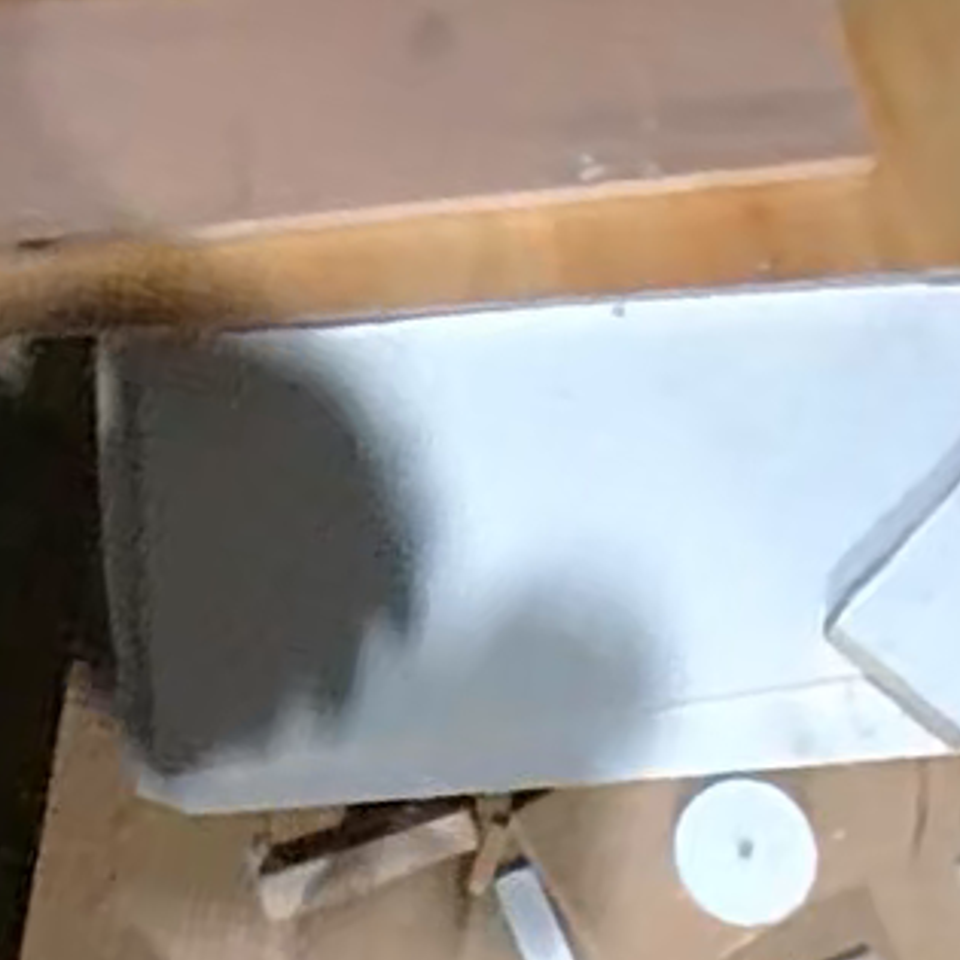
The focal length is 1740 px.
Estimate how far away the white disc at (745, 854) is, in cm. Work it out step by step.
Endpoints: (745, 778), (745, 931)
True span ≈ 6.0 cm
Span in pixels = 931 - 778 = 153 px
Depth = focal length · true span / span in pixels = 1740 · 6.0 / 153 = 68.2 cm
